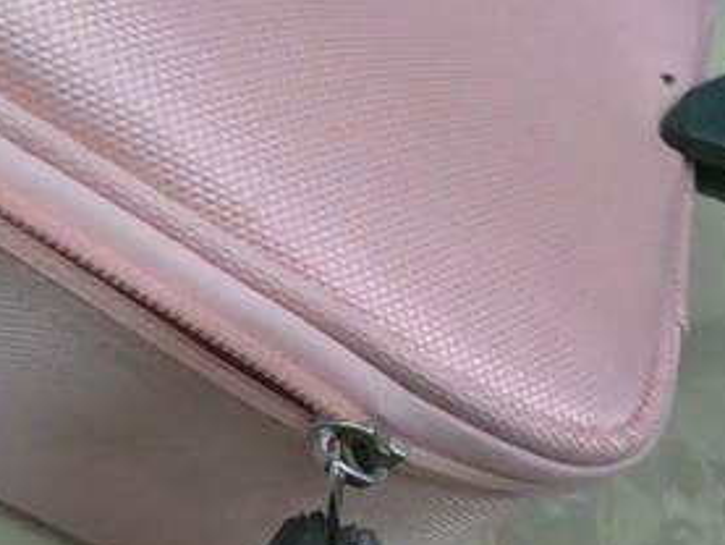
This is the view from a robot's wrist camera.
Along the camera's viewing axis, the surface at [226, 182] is 5.3 inches out.
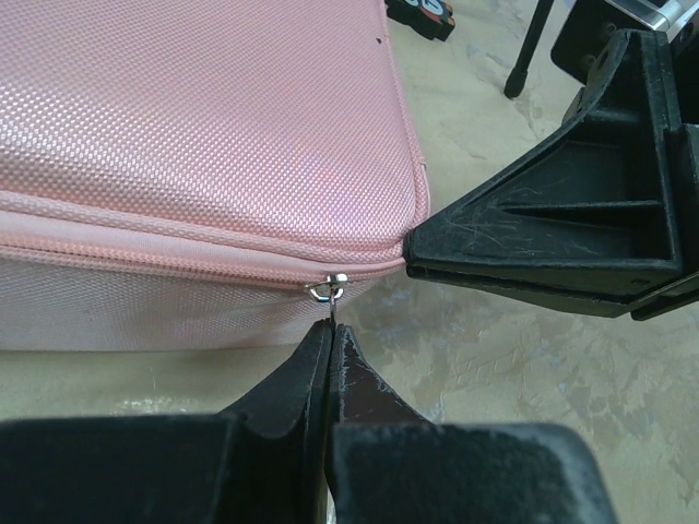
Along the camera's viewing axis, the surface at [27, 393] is 6.1 inches out.
